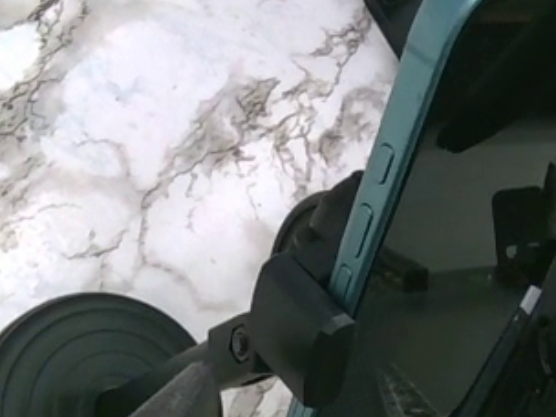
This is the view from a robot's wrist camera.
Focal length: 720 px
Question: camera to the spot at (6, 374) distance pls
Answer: 29.4 centimetres

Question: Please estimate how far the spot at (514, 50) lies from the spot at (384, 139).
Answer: 2.4 centimetres

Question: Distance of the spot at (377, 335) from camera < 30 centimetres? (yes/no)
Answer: Yes

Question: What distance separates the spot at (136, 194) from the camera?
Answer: 37.3 centimetres

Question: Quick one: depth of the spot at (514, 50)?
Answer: 11.2 centimetres

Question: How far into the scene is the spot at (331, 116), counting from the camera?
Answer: 47.4 centimetres

